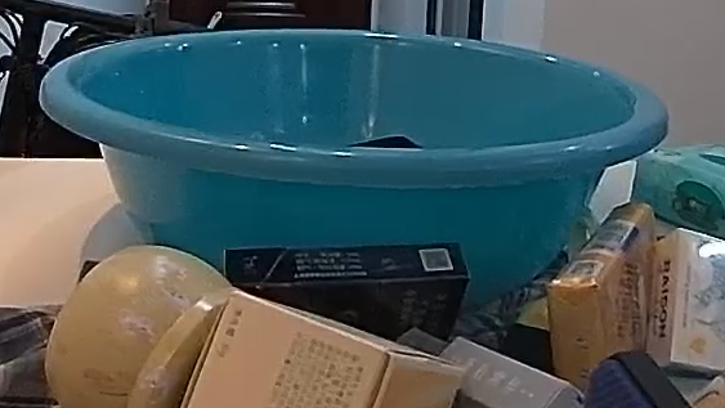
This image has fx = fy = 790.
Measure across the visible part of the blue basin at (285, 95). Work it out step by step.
Real span ≈ 25.2 cm
Opposite edges: (43, 104), (593, 191)
Span in the image = sqrt((593 - 43)^2 + (191 - 104)^2) = 557 px
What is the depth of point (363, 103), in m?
0.578
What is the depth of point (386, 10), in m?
3.875
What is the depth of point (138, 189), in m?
0.370
